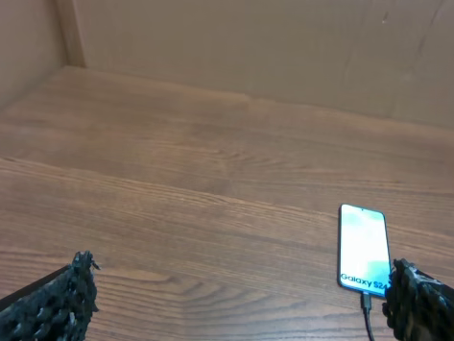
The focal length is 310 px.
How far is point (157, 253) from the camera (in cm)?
44.0
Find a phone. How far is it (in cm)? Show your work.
Position in the image: (365, 267)
Opposite edges: (339, 249), (389, 250)
Size in pixels = sqrt((389 - 339)^2 + (250 - 249)^2) = 50 px
Real size: about 7.9 cm
Distance = focal length * real size / size in pixels = 310 * 7.9 / 50 = 49.0 cm
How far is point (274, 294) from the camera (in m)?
0.413
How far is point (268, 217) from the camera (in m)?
0.512
